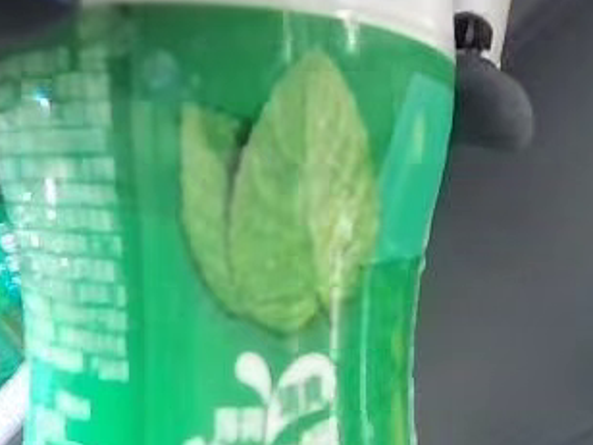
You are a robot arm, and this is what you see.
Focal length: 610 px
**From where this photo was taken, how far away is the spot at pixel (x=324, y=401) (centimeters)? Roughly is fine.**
approximately 7 centimeters

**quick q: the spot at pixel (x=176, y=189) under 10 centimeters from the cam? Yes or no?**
yes

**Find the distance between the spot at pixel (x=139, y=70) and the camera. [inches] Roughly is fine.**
approximately 2 inches

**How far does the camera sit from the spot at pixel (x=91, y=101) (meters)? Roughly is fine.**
approximately 0.06 meters

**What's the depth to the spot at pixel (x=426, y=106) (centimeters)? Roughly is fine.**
approximately 7 centimeters

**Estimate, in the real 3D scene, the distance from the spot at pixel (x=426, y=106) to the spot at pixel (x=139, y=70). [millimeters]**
approximately 34 millimeters

